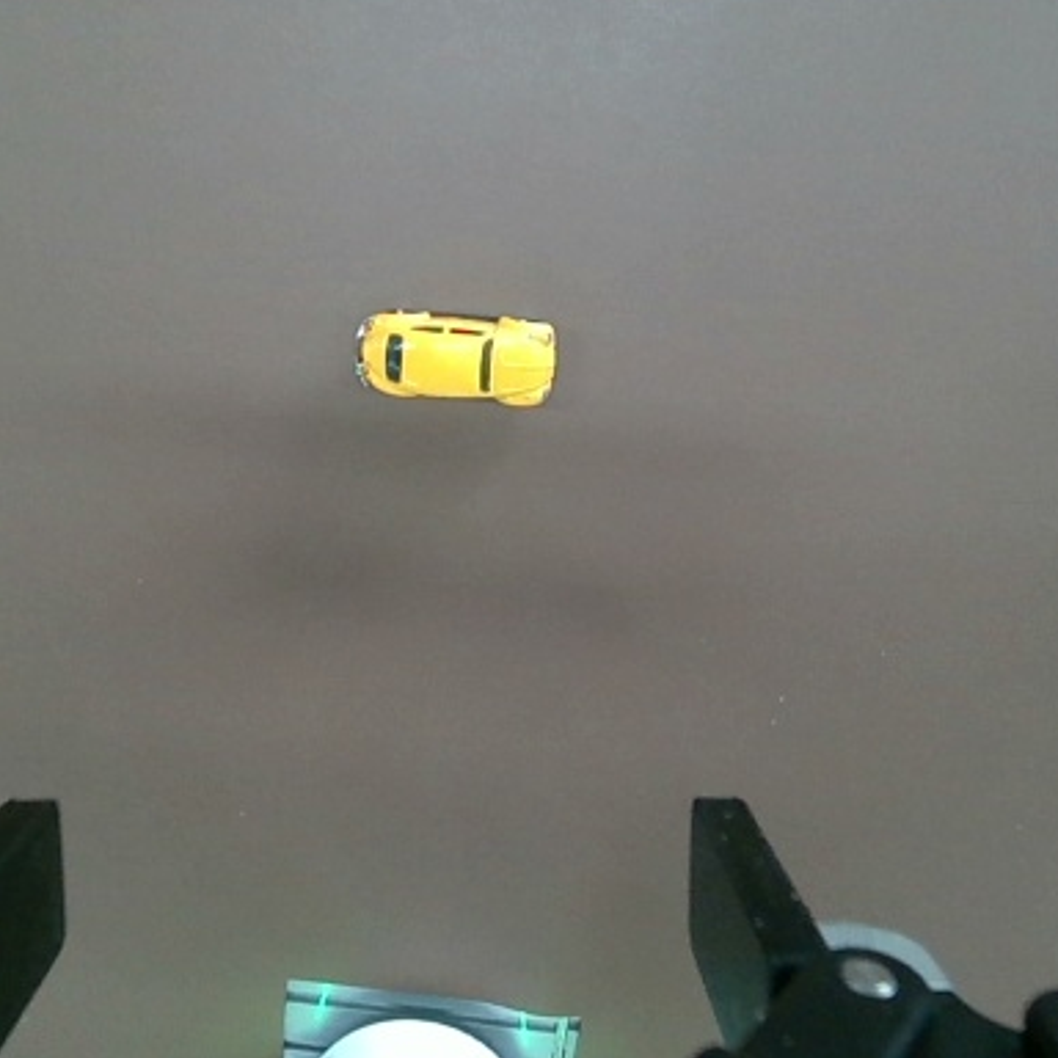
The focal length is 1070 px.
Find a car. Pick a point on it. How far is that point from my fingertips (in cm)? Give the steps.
Where the fingertips would meet: at (379, 815), depth ≈ 16.4 cm
Car: at (455, 359), depth ≈ 57.1 cm
Forward = object depth − fingertip depth = 57.1 − 16.4 = 40.7 cm
Right of the fingertips ≈ 1.5 cm
Down from the fingertips ≈ -9.0 cm
Distance = √(forward² + right² + down²) = √(40.7² + 1.5² + (-9.0)²) = 41.7 cm
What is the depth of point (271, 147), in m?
0.58
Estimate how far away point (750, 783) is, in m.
0.65
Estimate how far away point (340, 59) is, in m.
0.57
